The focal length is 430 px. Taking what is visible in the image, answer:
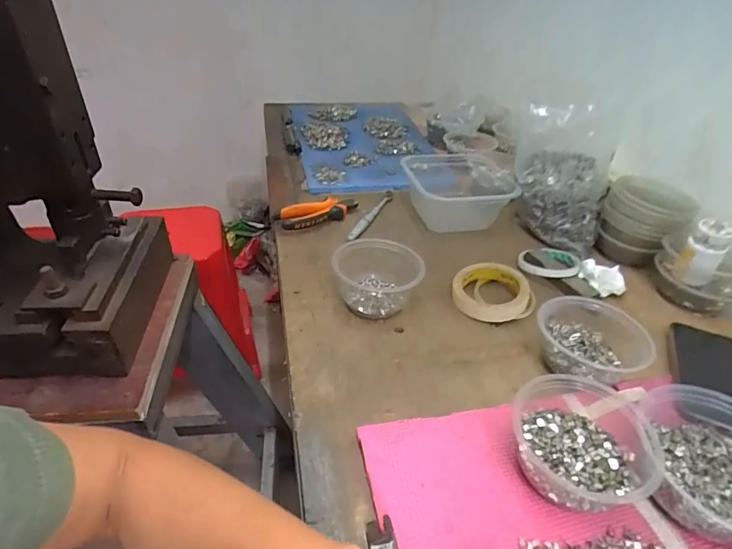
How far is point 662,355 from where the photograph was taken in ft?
1.739

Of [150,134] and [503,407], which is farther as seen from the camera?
[150,134]

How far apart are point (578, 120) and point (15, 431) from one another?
2.326ft

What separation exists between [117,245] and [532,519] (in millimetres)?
541

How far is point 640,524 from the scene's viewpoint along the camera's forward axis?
1.176ft

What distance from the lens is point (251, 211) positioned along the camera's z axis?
1686 millimetres

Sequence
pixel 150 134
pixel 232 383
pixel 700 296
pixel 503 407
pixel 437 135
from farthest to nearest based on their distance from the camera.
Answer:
pixel 150 134, pixel 437 135, pixel 232 383, pixel 700 296, pixel 503 407

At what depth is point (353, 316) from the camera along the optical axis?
1.818 feet

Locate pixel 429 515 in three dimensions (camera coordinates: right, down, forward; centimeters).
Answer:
(5.2, 19.7, 35.5)

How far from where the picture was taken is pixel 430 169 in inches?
33.20

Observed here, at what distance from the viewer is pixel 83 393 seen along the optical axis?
486 millimetres

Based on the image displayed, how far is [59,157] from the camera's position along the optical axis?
43.4cm

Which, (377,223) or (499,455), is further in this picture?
(377,223)

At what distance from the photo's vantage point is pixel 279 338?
1.449 meters

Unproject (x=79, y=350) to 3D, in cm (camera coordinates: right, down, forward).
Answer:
(-31.2, 8.3, 47.2)

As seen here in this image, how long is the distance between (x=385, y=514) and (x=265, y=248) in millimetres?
1386

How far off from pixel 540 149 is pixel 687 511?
57.0 cm

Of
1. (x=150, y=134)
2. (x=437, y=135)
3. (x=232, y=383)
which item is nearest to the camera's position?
(x=232, y=383)

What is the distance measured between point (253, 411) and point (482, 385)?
0.633 metres

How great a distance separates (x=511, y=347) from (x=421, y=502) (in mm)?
231

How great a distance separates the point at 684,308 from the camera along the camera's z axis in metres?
0.610

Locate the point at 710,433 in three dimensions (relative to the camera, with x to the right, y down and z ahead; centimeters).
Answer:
(32.7, 15.0, 41.1)

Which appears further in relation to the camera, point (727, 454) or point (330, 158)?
point (330, 158)
